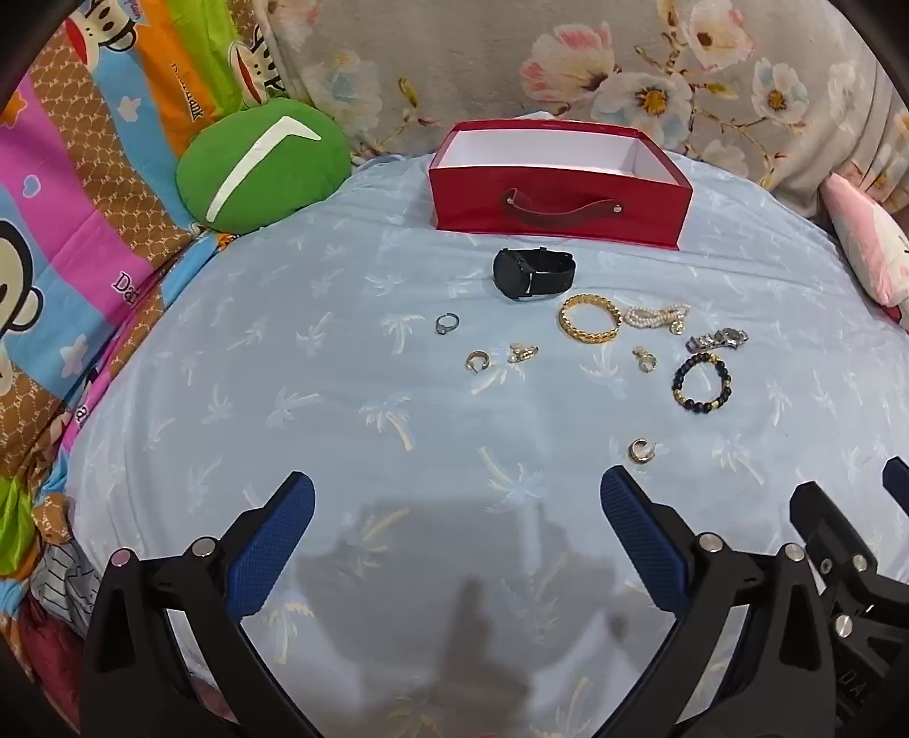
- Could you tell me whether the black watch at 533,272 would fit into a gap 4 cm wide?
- no
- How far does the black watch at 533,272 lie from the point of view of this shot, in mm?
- 297 mm
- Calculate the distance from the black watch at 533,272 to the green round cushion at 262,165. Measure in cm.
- 55.3 cm
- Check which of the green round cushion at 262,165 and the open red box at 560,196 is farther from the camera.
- the green round cushion
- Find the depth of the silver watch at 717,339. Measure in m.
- 0.264 m
